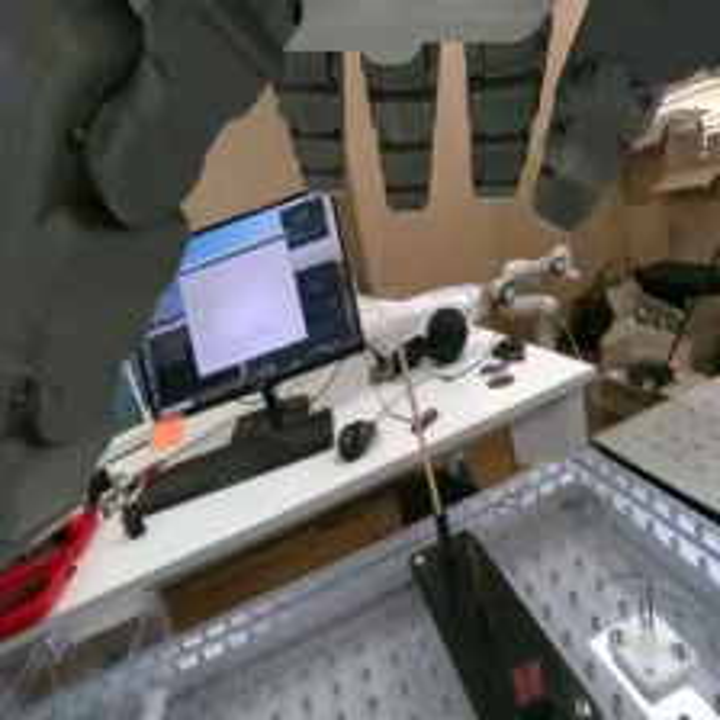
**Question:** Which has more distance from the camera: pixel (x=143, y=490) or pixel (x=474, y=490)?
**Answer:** Pixel (x=474, y=490).

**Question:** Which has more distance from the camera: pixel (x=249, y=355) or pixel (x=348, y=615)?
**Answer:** Pixel (x=249, y=355).

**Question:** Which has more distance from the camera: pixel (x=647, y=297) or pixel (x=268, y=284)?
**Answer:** Pixel (x=647, y=297).

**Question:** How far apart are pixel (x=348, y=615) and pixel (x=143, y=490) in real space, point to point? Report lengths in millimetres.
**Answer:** 730 millimeters.

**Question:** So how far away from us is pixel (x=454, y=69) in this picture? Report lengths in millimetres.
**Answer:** 2603 millimeters.

